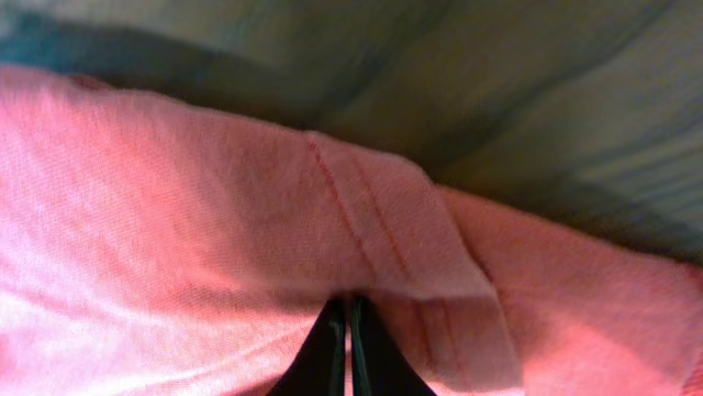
point [674, 131] camera range	71 millimeters
point [464, 232] range from camera	87 millimeters
point [674, 131] → point [233, 172] length	96 millimeters
viewer distance to point [341, 21]	77 millimeters
point [427, 83] depth from viewpoint	77 millimeters
measured depth of point [450, 130]	79 millimeters
point [478, 32] camera distance	73 millimeters
